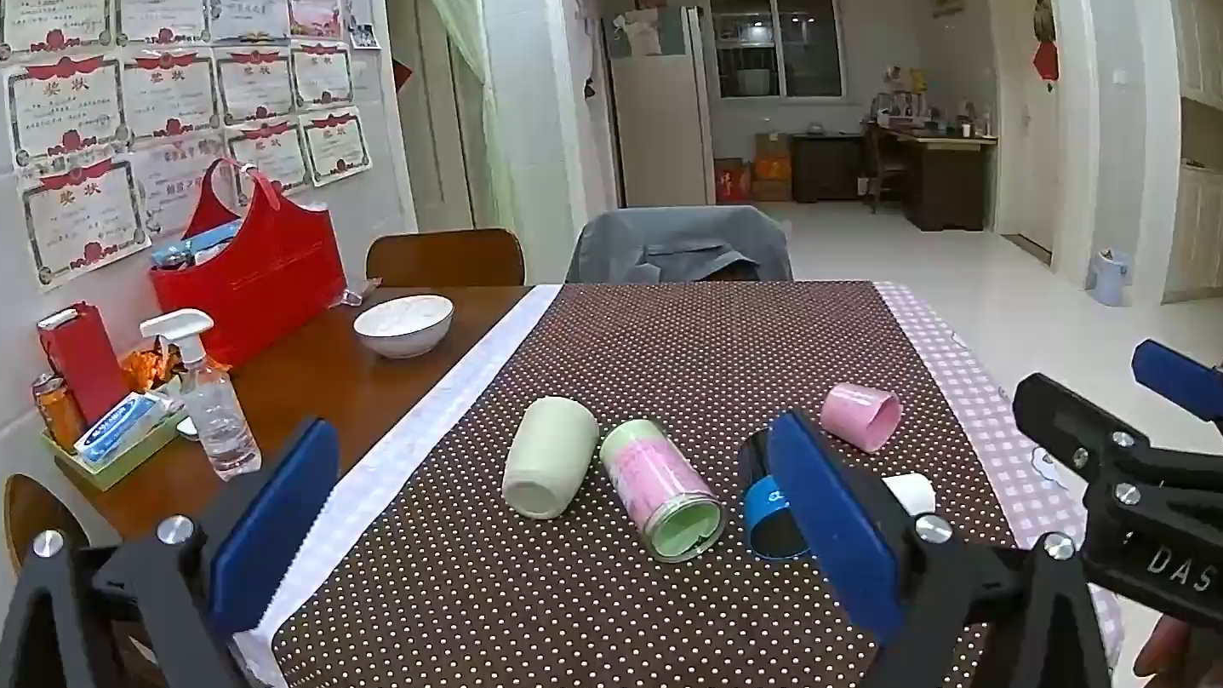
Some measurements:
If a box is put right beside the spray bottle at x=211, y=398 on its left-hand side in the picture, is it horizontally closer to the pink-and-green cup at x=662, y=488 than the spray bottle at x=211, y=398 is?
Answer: No
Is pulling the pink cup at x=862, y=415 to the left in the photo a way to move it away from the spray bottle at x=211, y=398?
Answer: No
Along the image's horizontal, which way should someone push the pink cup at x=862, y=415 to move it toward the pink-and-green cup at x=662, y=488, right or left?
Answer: Left
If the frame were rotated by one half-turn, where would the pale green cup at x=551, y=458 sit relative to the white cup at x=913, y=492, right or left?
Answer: Right
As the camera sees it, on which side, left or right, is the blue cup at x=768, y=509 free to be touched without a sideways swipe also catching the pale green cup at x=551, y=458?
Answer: Right
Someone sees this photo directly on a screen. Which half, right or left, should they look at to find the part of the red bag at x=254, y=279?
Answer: Left
